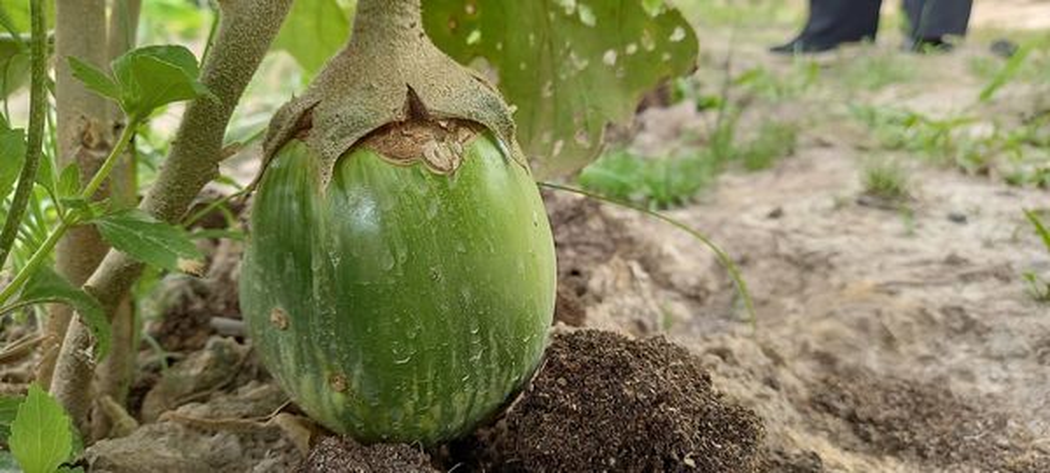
Q1. For my lab report, what is the width of the green eggplant near 398,286 in mm?
A1. 96 millimeters.

Q2. For my lab report, what is the width of the plant stem near 683,228 in mm?
A2. 2 millimeters.

Q3. Roughly how far is the green leaf near 146,79 from the green eggplant near 398,286 in the actual scene in mm?
A3. 97 millimeters.

Q4. Estimate depth: the green leaf near 146,79. (in mm)
A4. 453 millimeters.

Q5. checking depth order, the green eggplant near 398,286 or the plant stem near 683,228 nearer the camera?
A5. The green eggplant.

